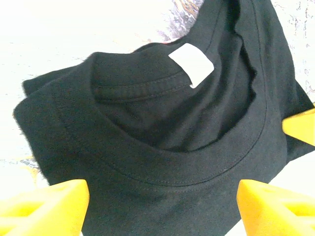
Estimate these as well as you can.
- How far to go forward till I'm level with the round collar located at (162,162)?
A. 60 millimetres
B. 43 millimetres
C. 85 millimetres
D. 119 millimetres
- B
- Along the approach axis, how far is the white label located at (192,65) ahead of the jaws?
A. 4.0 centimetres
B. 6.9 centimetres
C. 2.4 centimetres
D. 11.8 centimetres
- B
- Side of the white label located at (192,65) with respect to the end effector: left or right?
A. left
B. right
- B
